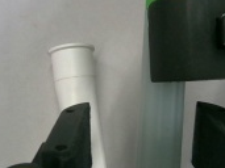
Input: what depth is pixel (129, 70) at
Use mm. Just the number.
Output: 187
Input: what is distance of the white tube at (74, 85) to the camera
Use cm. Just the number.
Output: 15.3
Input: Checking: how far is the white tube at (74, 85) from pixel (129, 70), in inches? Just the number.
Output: 1.8
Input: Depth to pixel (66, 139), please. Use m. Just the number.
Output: 0.078
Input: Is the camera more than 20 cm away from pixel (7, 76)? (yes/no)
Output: No
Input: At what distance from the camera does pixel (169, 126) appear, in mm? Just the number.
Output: 84
